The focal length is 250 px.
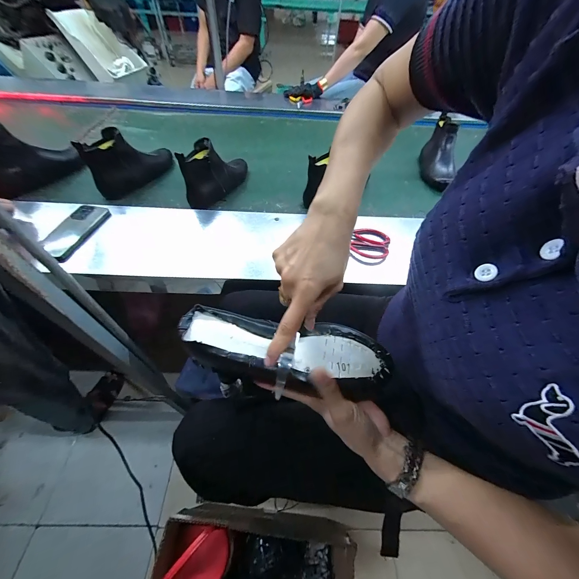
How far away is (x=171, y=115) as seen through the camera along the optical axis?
109.3 centimetres

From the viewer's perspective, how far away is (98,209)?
618 mm

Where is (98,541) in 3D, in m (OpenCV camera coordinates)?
(-0.625, 0.822, 0.803)

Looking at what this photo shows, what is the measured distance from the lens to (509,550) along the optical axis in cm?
20.4

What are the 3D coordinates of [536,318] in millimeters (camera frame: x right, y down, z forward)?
(148, 17, 147)

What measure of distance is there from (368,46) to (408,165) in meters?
0.670

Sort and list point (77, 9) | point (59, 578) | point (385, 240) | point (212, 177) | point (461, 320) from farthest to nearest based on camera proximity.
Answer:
point (77, 9), point (59, 578), point (212, 177), point (385, 240), point (461, 320)

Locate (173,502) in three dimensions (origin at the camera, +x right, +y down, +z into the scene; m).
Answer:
(-0.400, 0.733, 0.844)

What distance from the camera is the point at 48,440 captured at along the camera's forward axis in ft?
3.118

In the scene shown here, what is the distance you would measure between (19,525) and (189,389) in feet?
2.205

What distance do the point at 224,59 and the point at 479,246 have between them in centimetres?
194.0

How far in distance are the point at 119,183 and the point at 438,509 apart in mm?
929

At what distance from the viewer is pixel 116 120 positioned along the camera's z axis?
1025 millimetres

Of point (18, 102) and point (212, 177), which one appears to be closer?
point (212, 177)

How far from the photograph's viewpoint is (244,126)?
105.4cm

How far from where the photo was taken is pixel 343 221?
24.4 cm

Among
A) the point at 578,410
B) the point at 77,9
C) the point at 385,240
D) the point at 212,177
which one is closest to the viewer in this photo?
the point at 578,410

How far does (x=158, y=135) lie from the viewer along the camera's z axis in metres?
0.987

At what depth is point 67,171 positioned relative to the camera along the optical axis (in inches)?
29.31

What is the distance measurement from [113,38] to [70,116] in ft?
2.515

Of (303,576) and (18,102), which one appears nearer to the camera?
(303,576)

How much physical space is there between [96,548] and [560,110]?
4.544ft
